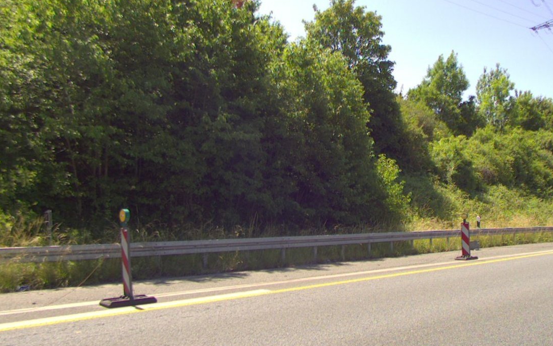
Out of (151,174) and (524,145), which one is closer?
(151,174)

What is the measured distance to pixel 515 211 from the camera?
31621 mm

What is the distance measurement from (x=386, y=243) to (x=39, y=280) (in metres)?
11.8

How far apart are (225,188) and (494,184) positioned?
24.3m

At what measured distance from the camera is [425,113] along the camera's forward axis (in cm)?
3682

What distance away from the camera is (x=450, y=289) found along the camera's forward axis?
9314 mm

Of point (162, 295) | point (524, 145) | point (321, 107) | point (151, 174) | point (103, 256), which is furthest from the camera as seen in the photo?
point (524, 145)

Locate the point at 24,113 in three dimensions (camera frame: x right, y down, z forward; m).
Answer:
(-7.44, -1.66, 15.43)

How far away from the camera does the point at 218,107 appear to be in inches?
680

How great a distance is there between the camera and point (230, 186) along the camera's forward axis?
54.5ft

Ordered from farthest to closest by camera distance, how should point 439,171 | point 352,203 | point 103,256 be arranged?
point 439,171 → point 352,203 → point 103,256

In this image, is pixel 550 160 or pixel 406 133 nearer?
pixel 406 133

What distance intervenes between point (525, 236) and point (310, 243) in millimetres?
15181

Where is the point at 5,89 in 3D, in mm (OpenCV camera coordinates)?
(-7648, -2256, 14835)

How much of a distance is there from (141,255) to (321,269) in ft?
14.6

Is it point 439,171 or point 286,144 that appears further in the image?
point 439,171

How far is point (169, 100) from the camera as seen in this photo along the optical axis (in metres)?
16.1

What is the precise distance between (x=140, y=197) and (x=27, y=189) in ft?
15.2

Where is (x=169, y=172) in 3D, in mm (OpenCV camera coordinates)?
(-3526, 15, 16922)

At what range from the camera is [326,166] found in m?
19.3

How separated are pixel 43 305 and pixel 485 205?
26783 mm

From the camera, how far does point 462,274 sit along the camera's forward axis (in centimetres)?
1160

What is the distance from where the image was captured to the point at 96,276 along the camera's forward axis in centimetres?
1087
